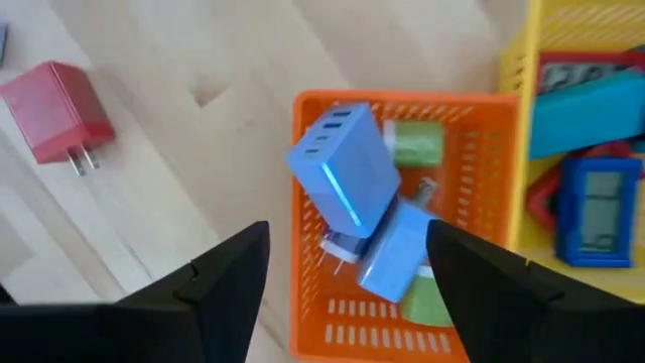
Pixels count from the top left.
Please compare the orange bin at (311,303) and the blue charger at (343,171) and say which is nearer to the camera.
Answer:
The blue charger
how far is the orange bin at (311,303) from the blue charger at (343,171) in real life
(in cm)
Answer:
Approx. 10.7 cm
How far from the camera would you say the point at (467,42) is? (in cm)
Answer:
Approx. 20.7 cm
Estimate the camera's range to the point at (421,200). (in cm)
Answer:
Approx. 20.4 cm
